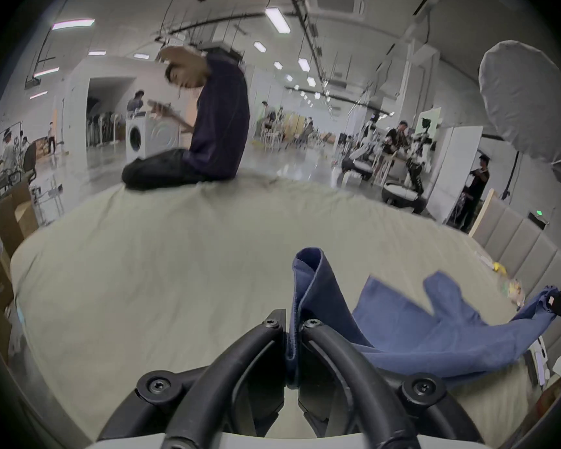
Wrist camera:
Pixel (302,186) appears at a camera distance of 87.0 centimeters.
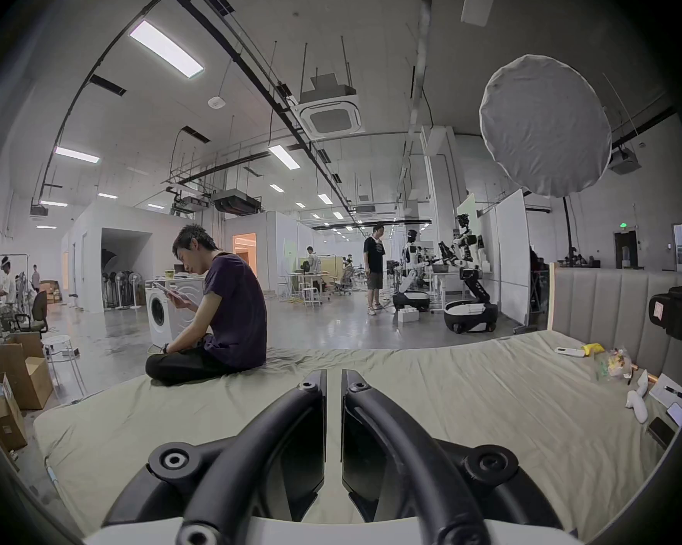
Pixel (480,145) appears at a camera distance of 545.7 centimeters.
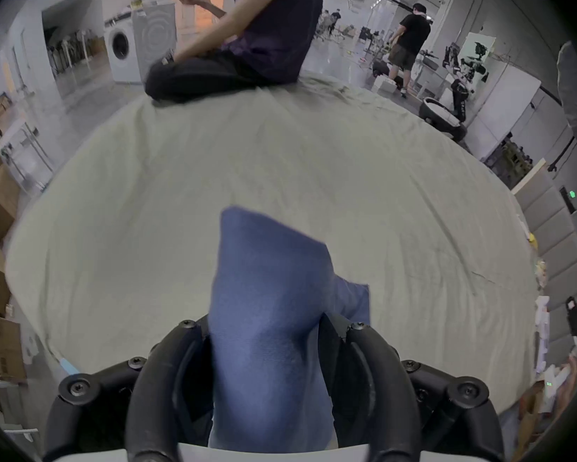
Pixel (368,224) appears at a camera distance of 33.8 centimeters.
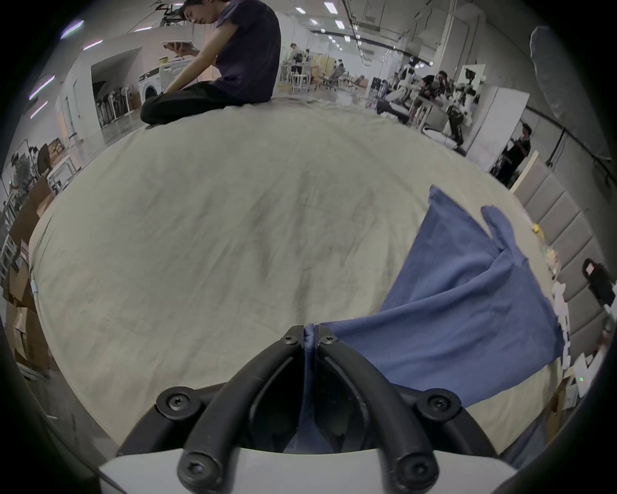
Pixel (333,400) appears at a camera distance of 6.7 centimeters.
